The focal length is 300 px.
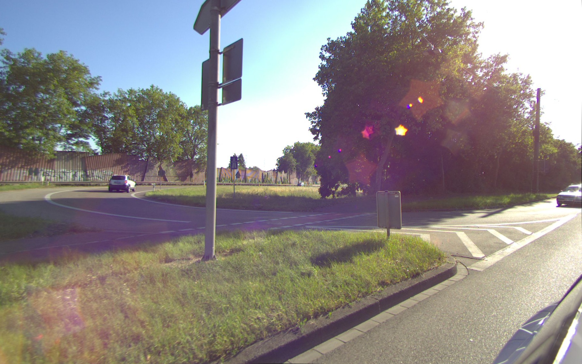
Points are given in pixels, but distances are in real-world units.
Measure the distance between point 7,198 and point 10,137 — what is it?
2383 cm

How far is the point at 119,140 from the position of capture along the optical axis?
47.8m

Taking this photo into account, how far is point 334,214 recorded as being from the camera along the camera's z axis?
1437 centimetres

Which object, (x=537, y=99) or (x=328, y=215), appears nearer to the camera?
(x=328, y=215)

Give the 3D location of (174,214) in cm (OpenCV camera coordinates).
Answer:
(-503, 152, 1343)

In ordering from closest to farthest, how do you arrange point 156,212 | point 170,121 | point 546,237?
point 546,237
point 156,212
point 170,121

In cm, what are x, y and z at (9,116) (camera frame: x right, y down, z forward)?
(-3370, -726, 3654)

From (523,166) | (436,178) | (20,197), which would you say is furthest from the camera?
(523,166)

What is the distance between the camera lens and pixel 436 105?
23.8m

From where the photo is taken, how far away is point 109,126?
45809 millimetres

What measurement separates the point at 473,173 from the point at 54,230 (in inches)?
1519

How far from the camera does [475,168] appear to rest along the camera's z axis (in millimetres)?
35608

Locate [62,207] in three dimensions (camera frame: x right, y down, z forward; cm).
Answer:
(-1064, 134, 1429)

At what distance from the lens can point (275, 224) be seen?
34.6 ft

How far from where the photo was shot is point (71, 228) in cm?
852

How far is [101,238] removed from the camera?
7679mm

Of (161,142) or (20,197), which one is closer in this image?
(20,197)

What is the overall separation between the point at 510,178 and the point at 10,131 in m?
62.8

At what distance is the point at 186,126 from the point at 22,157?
27.1 metres

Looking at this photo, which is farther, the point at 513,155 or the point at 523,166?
the point at 523,166

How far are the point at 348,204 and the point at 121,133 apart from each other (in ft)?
147

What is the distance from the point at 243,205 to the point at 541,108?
35.8 m

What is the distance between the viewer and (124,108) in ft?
152
